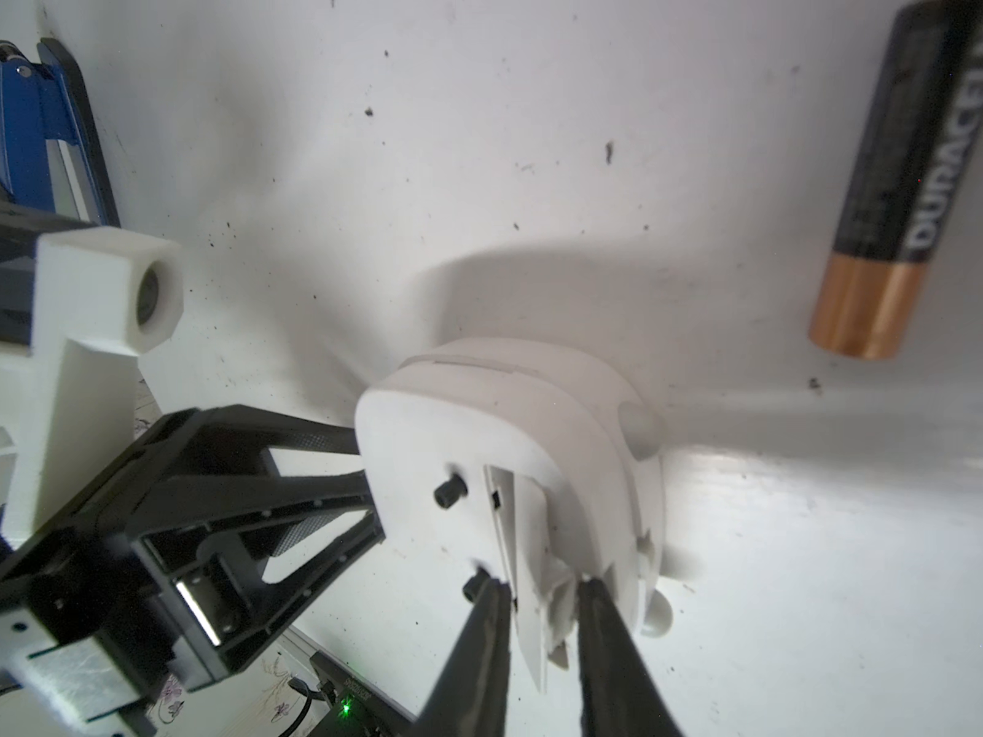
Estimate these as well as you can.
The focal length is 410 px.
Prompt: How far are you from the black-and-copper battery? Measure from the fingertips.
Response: I'd put it at 100 mm.

